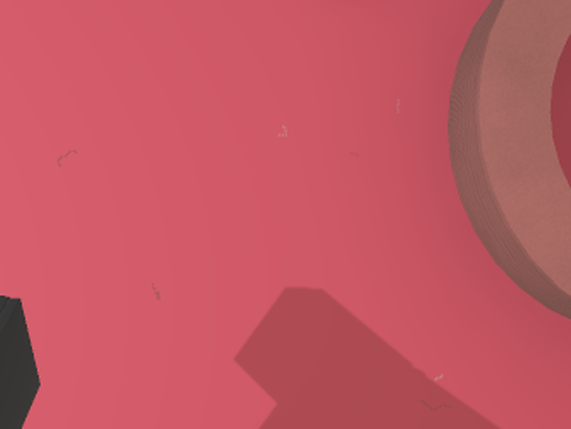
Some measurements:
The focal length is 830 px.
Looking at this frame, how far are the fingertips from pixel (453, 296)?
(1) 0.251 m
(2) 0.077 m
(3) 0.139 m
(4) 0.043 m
(2) 0.077 m

